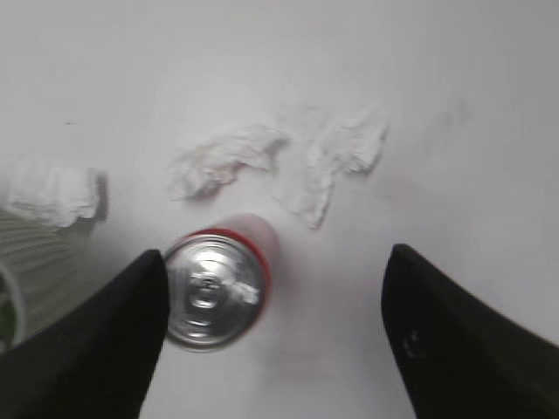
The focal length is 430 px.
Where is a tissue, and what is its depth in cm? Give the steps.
Pixel: (49, 194)
Edge pixels: (48, 226), (57, 166)
Span in the image = √((57 − 48)² + (226 − 166)²) = 61 px
Actual span ≈ 4.6 cm
Distance from the camera = focal length × actual span ÷ span in the image = 430 × 4.6 ÷ 61 = 32.4 cm
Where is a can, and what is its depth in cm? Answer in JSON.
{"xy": [220, 264], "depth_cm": 19.6}
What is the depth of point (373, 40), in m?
0.34
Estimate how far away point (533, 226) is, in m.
0.33
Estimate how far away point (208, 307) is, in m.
0.20
